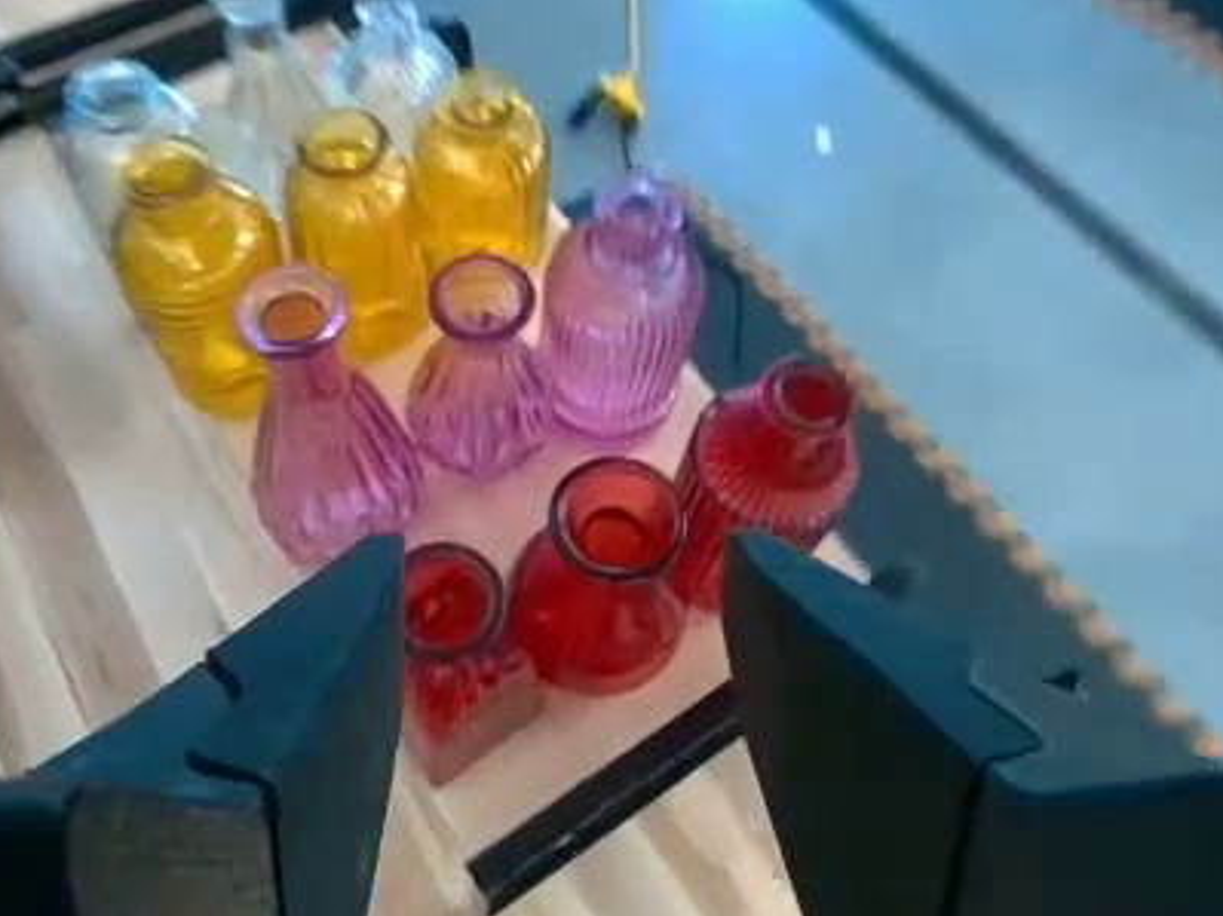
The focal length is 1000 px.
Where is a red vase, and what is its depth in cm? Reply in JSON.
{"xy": [770, 467], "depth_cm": 31.7}
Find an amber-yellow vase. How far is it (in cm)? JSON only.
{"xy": [197, 246], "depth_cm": 37.5}
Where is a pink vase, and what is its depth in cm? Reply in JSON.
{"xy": [626, 277], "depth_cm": 35.6}
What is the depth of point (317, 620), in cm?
8.1
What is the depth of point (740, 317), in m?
1.656
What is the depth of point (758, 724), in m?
0.094
